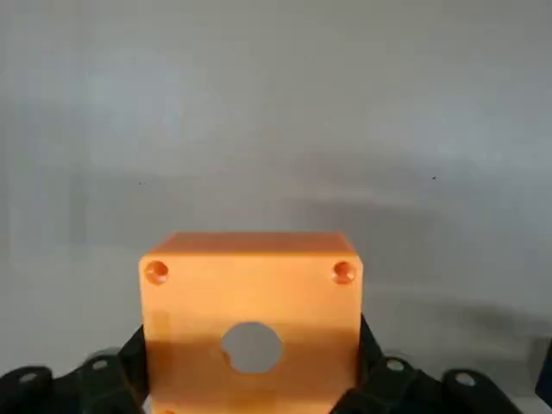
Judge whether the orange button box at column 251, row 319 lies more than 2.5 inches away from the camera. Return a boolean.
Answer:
true
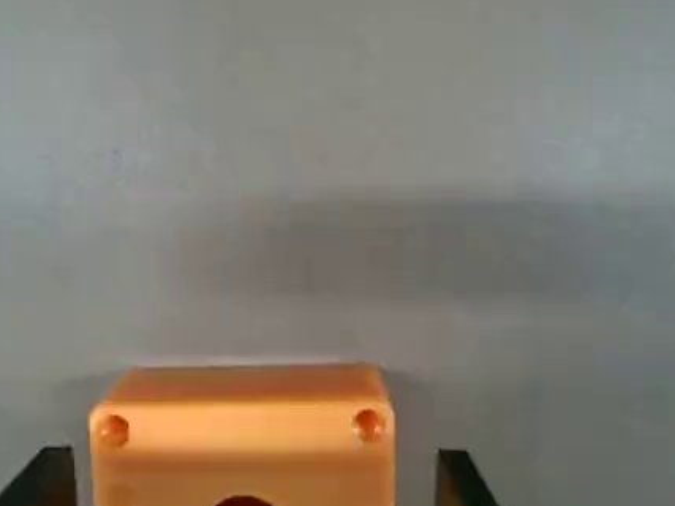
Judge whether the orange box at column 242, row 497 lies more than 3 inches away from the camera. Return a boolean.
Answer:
true
